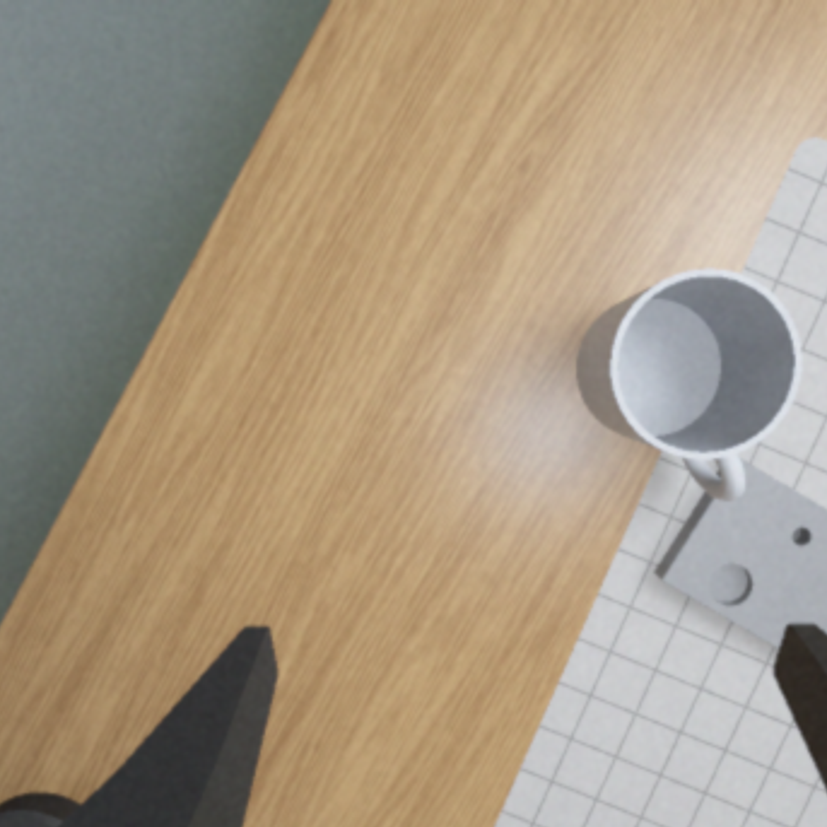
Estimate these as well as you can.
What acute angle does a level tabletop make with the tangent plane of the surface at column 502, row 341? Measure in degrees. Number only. 0
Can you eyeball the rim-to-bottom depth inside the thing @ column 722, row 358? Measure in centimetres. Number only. 8
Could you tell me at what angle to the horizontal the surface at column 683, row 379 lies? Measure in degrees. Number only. 0
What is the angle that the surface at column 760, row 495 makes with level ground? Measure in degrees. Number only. 0
